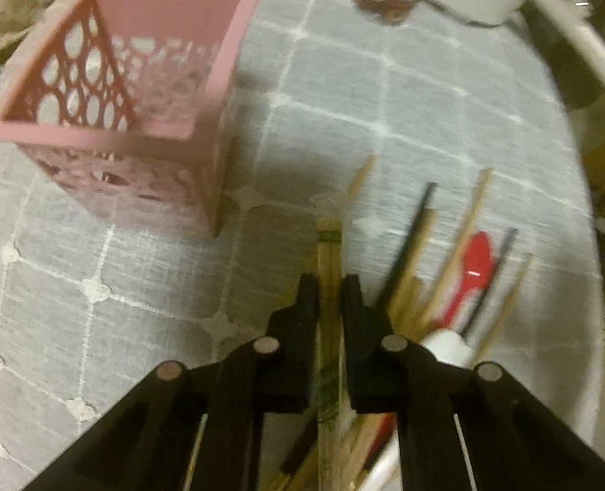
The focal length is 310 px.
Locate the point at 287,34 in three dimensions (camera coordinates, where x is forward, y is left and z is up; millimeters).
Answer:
(196, 14, 157)

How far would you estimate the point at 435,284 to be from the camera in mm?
179

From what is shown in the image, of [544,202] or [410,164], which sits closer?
[410,164]

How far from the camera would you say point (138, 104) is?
14.4cm

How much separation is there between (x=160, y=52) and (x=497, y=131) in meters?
0.261

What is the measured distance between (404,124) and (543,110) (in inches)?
8.18

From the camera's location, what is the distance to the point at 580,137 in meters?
0.780

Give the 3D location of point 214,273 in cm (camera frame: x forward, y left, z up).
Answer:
(15.5, 4.5, -1.5)

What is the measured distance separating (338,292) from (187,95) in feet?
0.390

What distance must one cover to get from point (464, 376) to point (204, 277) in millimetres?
126

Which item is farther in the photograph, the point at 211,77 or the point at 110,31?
the point at 110,31

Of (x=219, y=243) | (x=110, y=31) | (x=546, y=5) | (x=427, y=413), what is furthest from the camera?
(x=546, y=5)

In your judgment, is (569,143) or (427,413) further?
(569,143)

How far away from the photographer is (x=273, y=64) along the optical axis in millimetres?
188

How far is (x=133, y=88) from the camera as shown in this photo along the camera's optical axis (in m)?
0.131

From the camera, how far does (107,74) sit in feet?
0.375

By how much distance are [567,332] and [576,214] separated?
4.83 inches

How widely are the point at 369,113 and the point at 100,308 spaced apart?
8.09 inches

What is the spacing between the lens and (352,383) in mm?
71

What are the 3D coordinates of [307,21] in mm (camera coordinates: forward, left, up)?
(204, -1, 179)

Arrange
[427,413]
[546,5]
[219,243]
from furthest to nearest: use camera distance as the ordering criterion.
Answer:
[546,5] > [219,243] > [427,413]

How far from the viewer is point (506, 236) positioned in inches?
7.83

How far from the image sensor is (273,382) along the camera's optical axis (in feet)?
0.236
